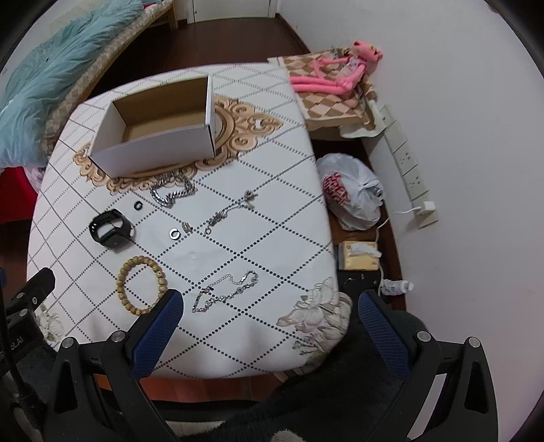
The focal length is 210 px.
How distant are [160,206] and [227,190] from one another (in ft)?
0.31

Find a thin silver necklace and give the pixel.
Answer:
[217, 217]

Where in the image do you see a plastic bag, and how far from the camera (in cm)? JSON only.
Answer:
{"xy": [354, 190], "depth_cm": 59.0}

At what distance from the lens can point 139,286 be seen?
0.723ft

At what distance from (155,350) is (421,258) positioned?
2.319 feet

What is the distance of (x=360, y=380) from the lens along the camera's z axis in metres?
0.17

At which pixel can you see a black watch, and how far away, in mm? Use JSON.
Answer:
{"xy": [111, 230], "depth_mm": 204}

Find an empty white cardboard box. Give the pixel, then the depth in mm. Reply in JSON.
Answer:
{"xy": [153, 153], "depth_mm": 234}

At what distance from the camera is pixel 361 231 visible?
0.74 metres

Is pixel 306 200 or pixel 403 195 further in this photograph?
pixel 403 195

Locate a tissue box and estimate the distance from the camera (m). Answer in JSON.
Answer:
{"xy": [359, 258], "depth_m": 0.628}

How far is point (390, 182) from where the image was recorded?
0.65m

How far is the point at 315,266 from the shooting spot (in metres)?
0.25

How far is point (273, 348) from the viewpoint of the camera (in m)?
0.22

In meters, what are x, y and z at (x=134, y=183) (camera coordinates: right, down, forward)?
(-0.201, -0.071, 0.257)

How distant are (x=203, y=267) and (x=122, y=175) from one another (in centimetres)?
19.7

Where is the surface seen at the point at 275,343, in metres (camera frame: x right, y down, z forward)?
(0.005, 0.131, 0.221)

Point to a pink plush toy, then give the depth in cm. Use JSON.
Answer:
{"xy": [340, 71], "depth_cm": 60.0}

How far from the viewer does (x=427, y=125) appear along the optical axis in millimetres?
418

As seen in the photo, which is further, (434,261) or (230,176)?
(434,261)

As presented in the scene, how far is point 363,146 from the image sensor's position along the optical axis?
77.8 centimetres

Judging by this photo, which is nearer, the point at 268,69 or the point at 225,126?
the point at 225,126

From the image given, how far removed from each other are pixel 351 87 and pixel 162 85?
0.59m
